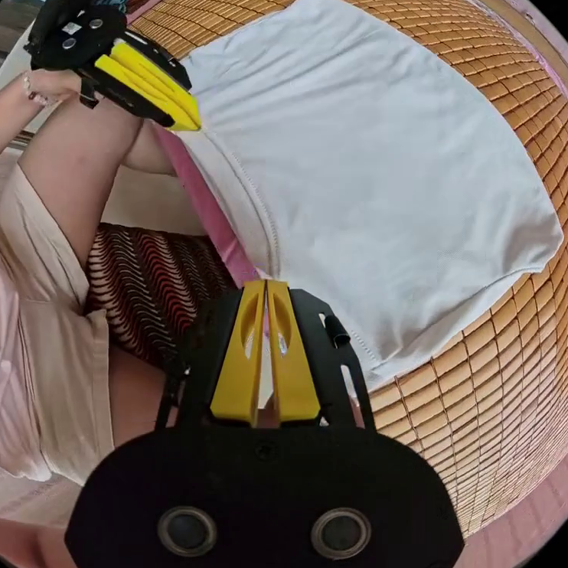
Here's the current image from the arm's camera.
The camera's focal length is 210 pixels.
* **which nearer the surface at (329, 463) vs the surface at (254, 247):** The surface at (329, 463).
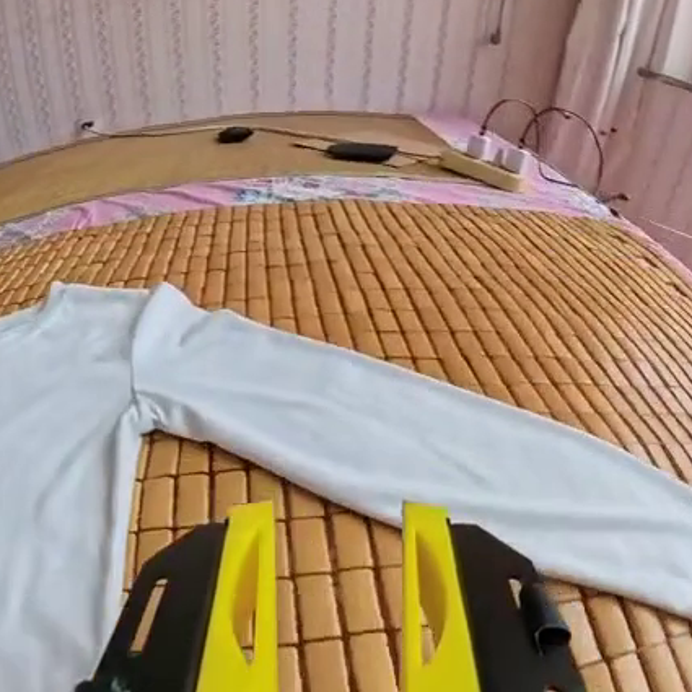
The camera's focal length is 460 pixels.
* **which nearer the surface at (658, 611) vs the surface at (691, 455):** The surface at (658, 611).
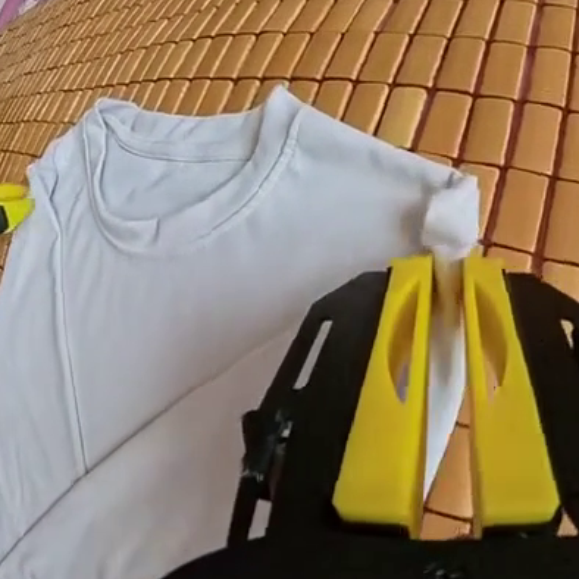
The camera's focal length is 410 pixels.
* **which nearer the surface at (304, 462) vs the surface at (372, 78):** The surface at (304, 462).
